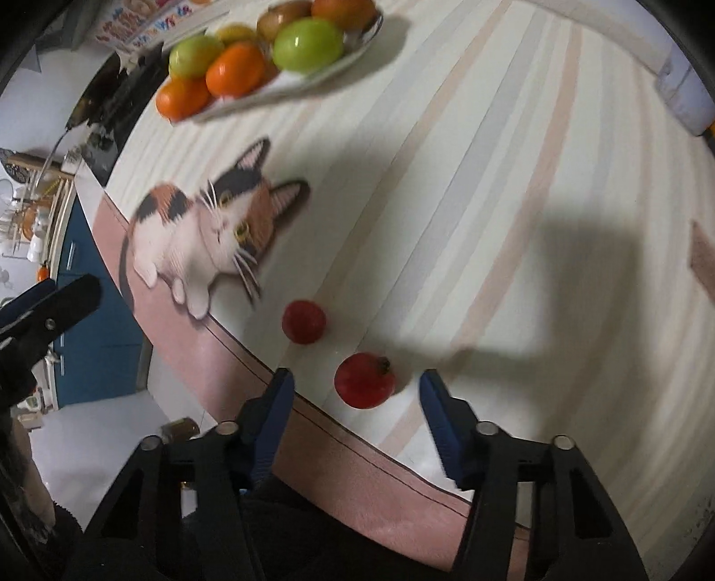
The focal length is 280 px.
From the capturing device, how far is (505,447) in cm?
6.6

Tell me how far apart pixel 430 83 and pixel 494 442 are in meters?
0.233

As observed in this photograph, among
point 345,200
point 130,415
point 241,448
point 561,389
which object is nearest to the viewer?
point 241,448

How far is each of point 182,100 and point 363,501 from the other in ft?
1.340

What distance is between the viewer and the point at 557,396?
13.0 centimetres

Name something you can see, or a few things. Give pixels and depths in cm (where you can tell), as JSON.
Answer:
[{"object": "striped mat", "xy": [492, 179], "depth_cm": 14.7}, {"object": "white oval plate", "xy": [358, 47]}]

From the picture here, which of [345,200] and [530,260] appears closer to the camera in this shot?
[530,260]

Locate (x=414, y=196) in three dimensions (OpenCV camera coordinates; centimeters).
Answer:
(3.7, -6.7, 16.2)

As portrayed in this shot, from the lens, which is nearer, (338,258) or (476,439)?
(476,439)

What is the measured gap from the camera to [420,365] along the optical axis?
158 millimetres

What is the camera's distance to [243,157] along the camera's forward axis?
0.687ft

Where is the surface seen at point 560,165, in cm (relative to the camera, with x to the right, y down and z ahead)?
(13.8, -9.4, 13.1)

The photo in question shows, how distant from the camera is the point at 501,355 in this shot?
14.4cm

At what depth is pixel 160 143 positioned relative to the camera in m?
0.268

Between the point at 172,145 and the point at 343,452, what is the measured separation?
1.291ft

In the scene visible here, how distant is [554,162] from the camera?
5.21 inches

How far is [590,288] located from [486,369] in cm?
8.7

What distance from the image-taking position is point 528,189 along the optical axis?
0.458ft
